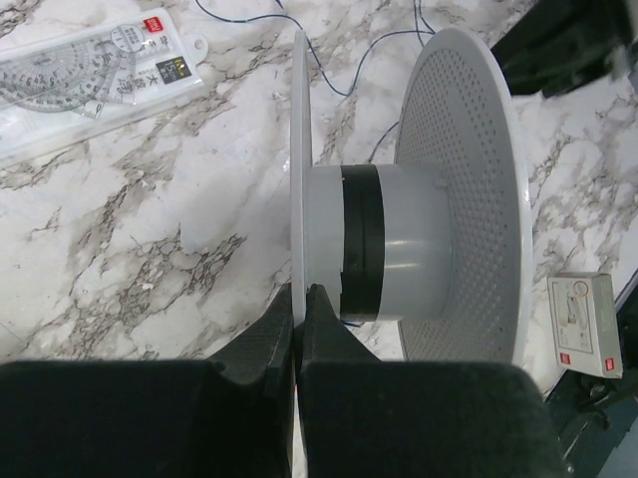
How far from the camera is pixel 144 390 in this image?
0.104ft

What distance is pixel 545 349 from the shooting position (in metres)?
0.469

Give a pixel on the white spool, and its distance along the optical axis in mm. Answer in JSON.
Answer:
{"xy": [398, 248], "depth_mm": 160}

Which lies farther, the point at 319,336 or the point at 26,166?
the point at 26,166

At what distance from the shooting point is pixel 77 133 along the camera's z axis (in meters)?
0.314

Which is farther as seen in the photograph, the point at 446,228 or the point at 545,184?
the point at 545,184

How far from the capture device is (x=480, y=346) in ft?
0.434

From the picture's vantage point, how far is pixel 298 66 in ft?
0.412

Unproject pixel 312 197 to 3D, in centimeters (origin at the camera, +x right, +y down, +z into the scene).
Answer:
(-0.4, -1.9, 16.1)

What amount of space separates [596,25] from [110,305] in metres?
0.391

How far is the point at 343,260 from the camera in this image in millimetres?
161

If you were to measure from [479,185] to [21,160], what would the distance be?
336mm

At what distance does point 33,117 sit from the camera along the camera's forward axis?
0.304m

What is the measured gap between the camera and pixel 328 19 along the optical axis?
0.396m

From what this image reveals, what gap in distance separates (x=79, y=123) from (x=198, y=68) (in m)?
0.112

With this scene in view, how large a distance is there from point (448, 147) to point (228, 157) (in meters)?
0.242

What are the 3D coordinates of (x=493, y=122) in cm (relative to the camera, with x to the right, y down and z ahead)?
(5.4, -3.8, 12.2)

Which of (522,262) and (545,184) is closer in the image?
(522,262)
